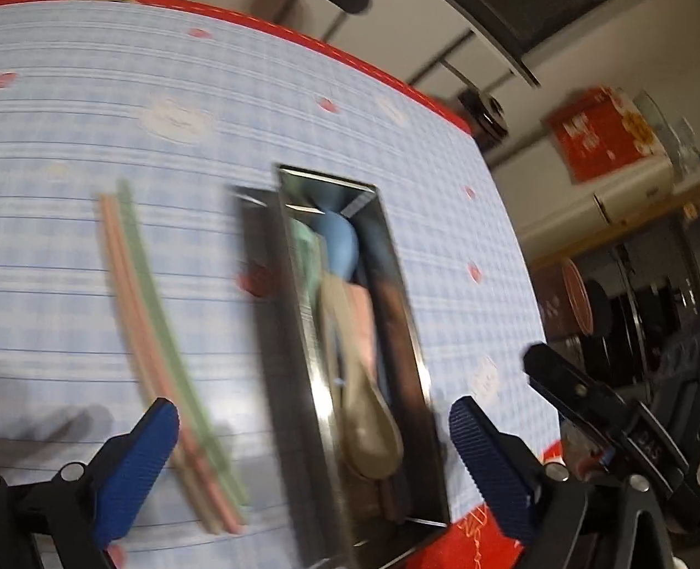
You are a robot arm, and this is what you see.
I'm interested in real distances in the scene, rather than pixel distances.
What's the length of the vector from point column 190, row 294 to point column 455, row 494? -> 293mm.
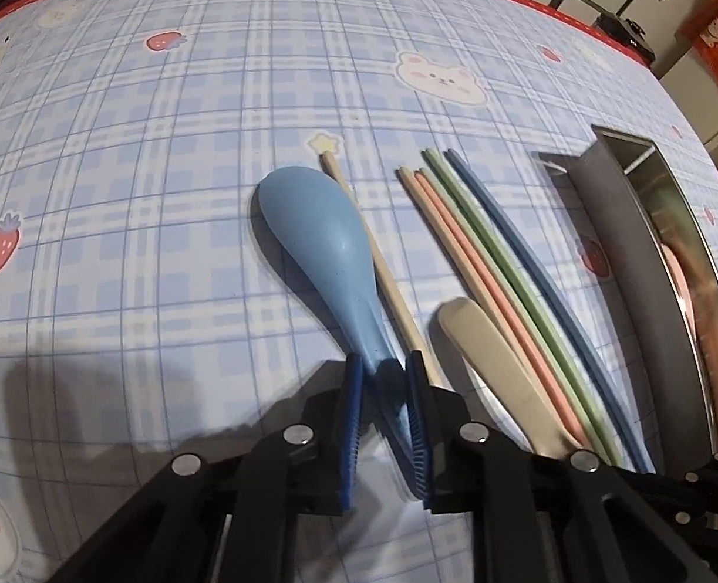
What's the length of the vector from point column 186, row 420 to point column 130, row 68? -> 203mm.
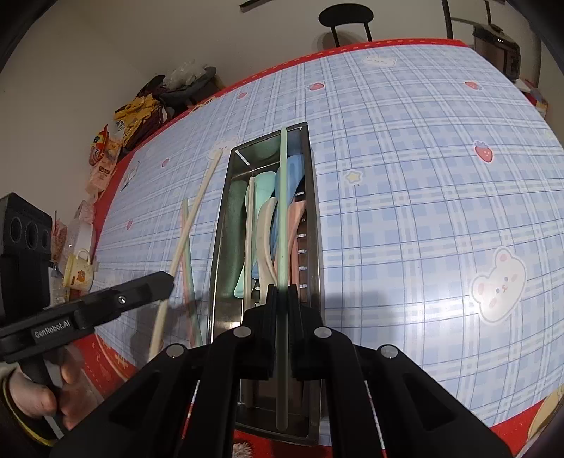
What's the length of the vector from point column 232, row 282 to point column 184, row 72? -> 1114mm.
